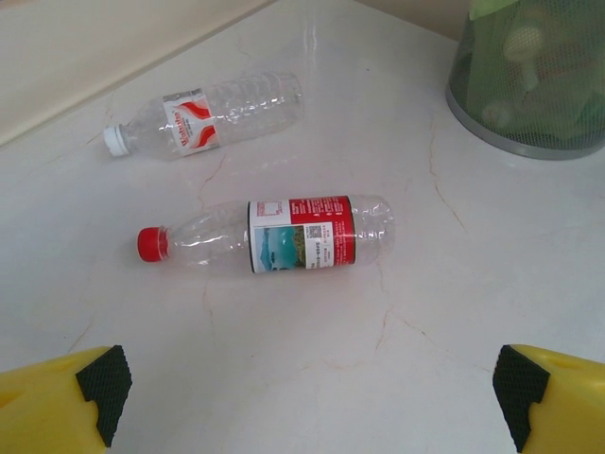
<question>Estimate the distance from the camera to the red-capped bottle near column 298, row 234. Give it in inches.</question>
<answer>Approximately 12.4 inches.</answer>
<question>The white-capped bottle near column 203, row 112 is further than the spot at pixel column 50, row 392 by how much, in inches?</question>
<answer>Approximately 13.1 inches.</answer>
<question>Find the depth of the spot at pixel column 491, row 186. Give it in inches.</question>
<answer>Approximately 16.3 inches.</answer>
